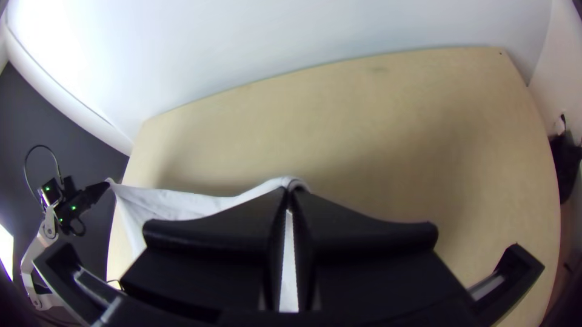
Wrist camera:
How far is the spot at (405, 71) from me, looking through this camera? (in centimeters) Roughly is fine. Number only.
31
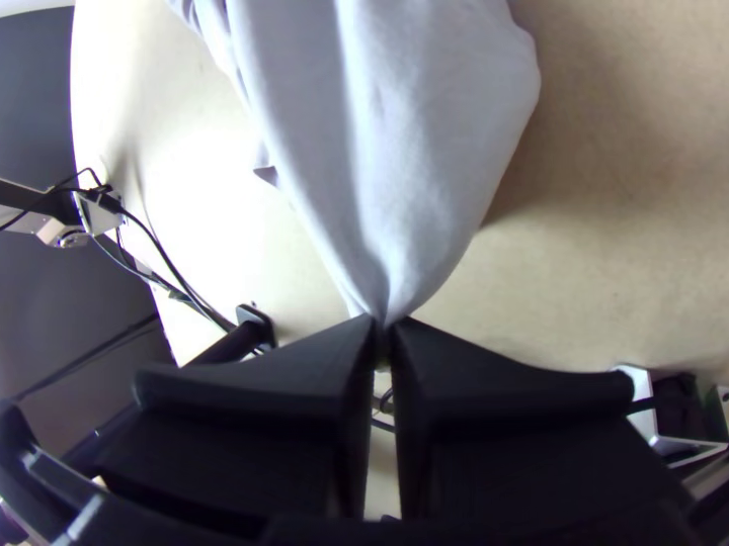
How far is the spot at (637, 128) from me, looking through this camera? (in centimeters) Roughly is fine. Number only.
11
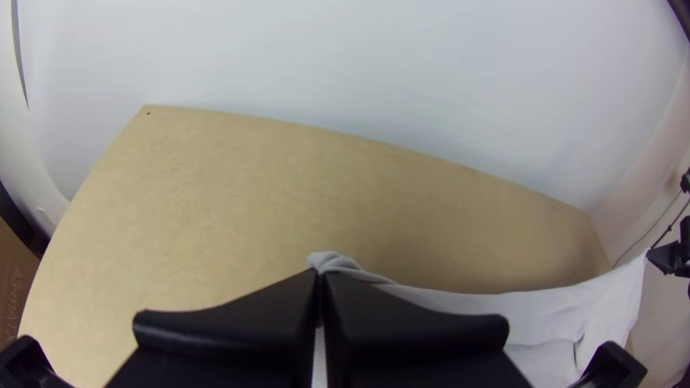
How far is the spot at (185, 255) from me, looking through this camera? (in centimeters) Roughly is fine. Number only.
22
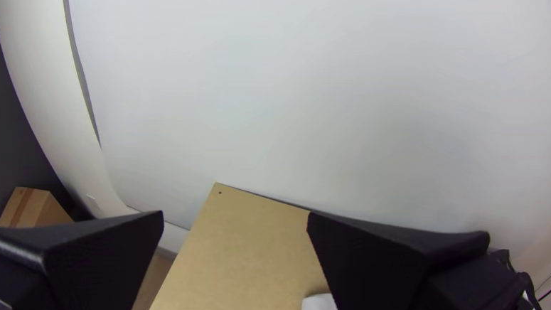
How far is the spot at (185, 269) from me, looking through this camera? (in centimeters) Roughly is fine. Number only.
44
